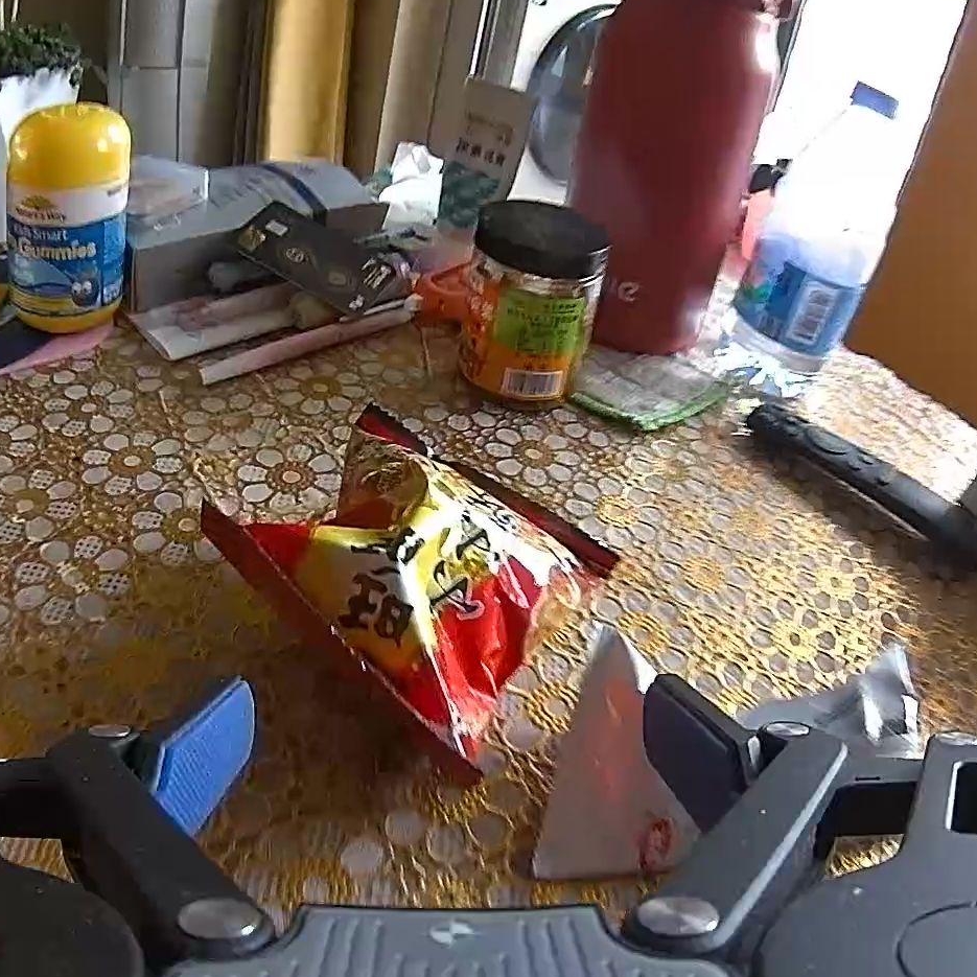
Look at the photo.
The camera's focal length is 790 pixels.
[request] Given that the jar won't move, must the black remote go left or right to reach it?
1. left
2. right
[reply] 1
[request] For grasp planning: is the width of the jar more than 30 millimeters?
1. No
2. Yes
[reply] 2
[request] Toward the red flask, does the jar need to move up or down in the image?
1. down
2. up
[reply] 2
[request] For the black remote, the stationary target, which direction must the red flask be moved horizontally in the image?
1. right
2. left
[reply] 1
